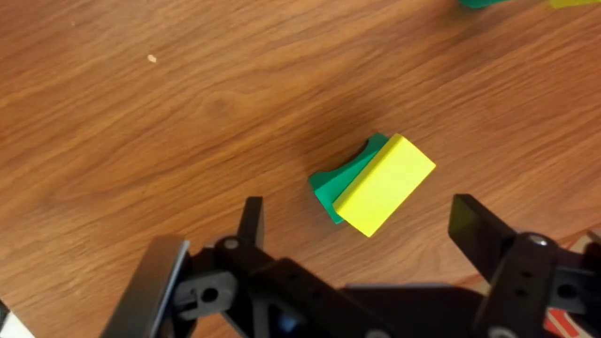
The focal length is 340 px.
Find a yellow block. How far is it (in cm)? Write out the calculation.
Position in the image: (393, 174)
Edge pixels: (349, 223), (417, 148)
Span in the image = √((417 − 349)² + (223 − 148)²) = 101 px
Real span ≈ 6.2 cm
Distance from the camera = focal length × real span / span in the image = 340 × 6.2 / 101 = 20.9 cm
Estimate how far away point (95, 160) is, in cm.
23.6
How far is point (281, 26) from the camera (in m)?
0.221
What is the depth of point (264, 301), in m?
0.092
